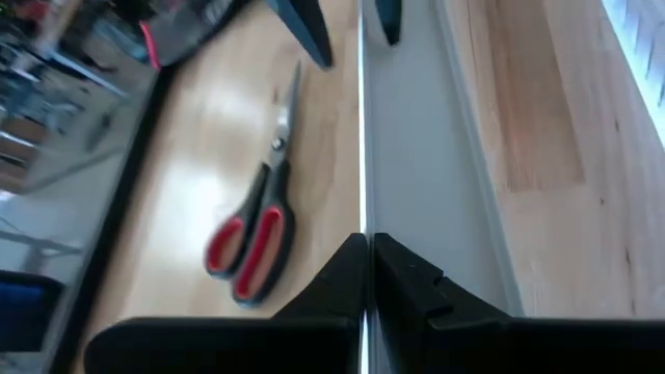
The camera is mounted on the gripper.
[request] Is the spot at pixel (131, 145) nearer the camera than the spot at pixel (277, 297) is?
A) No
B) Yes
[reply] A
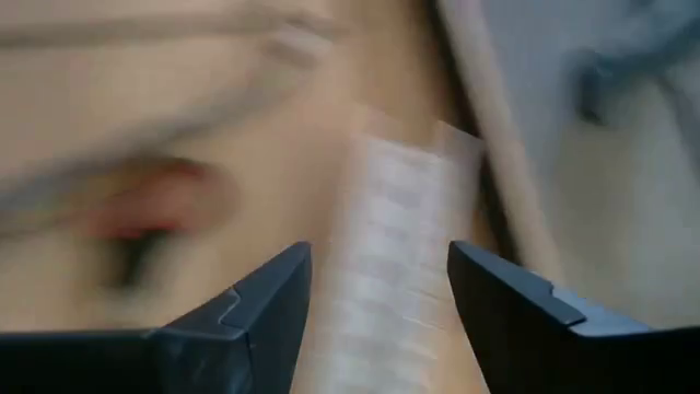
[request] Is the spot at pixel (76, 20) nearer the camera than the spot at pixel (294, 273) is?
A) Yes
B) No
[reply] B
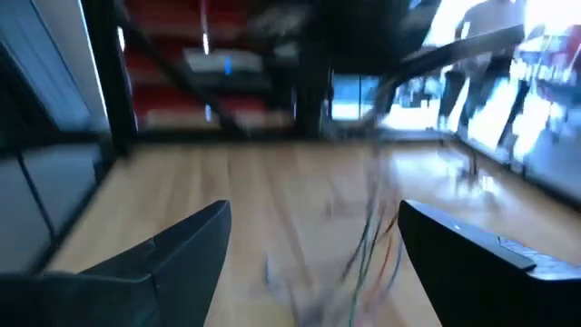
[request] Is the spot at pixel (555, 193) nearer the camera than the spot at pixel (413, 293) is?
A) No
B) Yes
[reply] A
